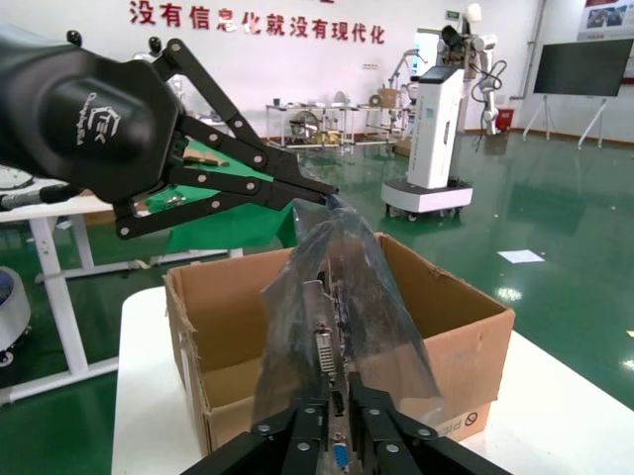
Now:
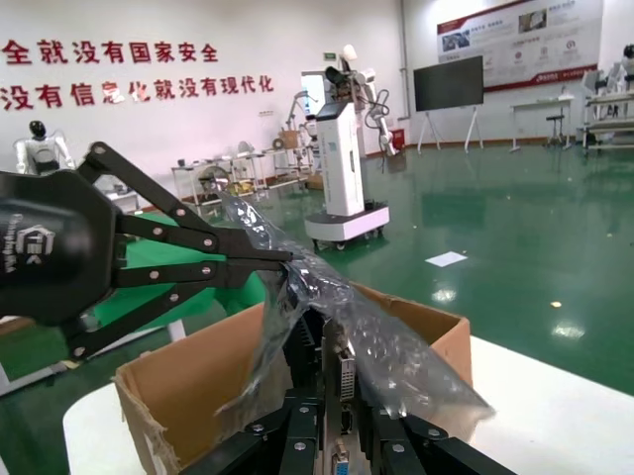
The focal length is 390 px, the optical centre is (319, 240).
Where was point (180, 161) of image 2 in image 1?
[276, 100]
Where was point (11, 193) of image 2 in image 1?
[91, 72]
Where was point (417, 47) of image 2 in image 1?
[556, 18]
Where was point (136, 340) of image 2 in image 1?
[201, 258]
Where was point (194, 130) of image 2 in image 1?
[296, 71]
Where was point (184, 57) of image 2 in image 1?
out of view
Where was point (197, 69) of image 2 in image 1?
[311, 9]
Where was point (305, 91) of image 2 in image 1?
[416, 50]
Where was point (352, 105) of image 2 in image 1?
[462, 72]
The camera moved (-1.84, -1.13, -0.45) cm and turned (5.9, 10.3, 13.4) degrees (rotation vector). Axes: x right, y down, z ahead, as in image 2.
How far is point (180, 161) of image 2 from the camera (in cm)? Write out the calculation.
In image 1: (276, 100)
Lens distortion: small
With the camera's turn undone = (276, 100) rotated by (-5.9, -10.3, -13.4) degrees = (178, 161)
Parallax in x = 178 - 180 = -2 px, too small to triangulate
Depth ≈ 537.0 cm
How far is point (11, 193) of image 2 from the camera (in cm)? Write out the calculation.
In image 1: (91, 72)
Lens distortion: small
With the camera's turn undone = (91, 72) rotated by (-5.9, -10.3, -13.4) degrees = (-38, 169)
Parallax in x = -38 - 11 = -49 px
Pixels from centre = -38 - 319 = -357 px
Depth = (focal length × move right - pixels from centre × move ahead) / parallax = (390 × (-1.84) - (-357) × (-0.45)) / (-49) = (-717.6 - 160.65) / (-49) = -878.25 / (-49) = 17.9 cm
